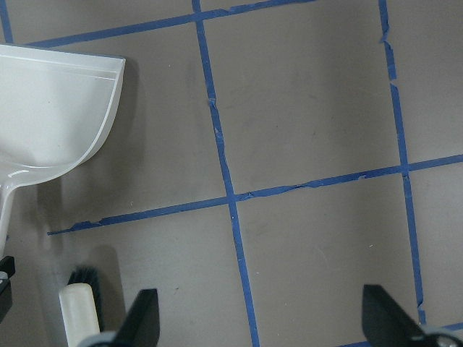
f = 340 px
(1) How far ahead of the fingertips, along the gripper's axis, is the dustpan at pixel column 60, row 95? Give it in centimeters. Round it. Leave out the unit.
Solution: 29
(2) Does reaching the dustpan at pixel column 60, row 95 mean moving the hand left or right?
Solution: left
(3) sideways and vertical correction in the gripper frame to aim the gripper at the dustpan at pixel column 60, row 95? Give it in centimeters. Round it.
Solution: 23 to the left, then 13 up
